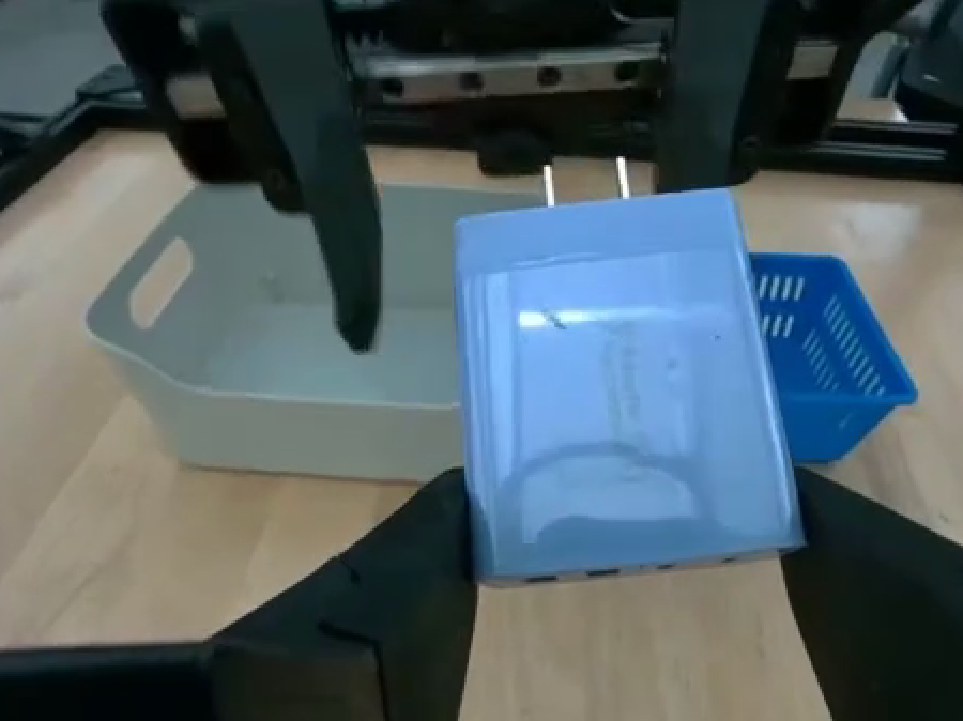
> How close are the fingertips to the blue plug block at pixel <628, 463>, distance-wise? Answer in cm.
Estimated at 1.4cm.
